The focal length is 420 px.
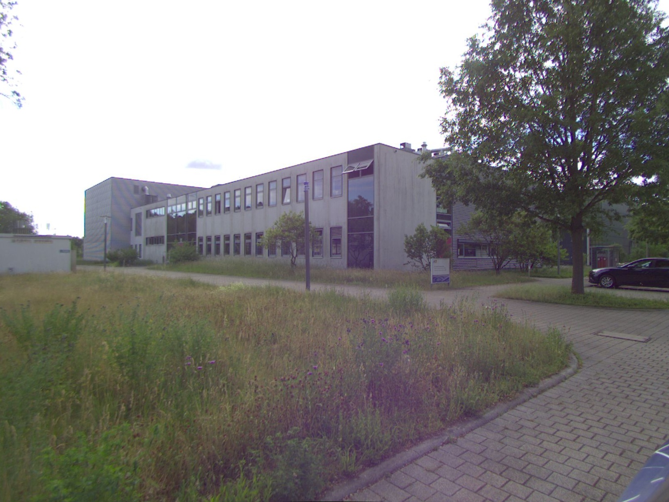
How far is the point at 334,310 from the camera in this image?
911 cm

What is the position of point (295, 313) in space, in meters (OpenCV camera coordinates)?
(-0.79, 1.22, 8.50)

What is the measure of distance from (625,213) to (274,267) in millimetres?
18533

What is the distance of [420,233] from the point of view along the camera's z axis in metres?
23.3

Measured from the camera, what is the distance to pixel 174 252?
38.4 metres

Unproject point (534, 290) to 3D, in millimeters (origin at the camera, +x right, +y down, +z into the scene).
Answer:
(6582, 1254, 13718)

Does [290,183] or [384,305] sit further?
[290,183]

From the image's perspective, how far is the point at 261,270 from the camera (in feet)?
86.9

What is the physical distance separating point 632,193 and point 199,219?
39369mm

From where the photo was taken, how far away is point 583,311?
1114 cm

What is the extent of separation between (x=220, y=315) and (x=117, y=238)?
198 feet

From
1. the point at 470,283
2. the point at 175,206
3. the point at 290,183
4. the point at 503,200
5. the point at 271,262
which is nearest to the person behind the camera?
the point at 503,200

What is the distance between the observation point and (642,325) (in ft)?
29.8

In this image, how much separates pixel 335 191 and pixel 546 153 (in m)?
15.6

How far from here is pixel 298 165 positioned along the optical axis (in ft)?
102

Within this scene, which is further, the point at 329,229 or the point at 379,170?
the point at 329,229

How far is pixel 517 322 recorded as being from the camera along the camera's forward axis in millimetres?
9117

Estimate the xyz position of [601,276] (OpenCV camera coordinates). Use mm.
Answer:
(12500, 1147, 19487)

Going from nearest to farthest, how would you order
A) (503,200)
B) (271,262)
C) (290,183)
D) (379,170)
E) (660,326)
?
(660,326) < (503,200) < (379,170) < (271,262) < (290,183)

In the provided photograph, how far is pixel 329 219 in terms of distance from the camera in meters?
28.4

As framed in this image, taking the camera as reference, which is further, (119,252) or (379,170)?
(119,252)

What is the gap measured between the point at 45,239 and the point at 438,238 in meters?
25.6

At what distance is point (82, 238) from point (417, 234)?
6898 cm
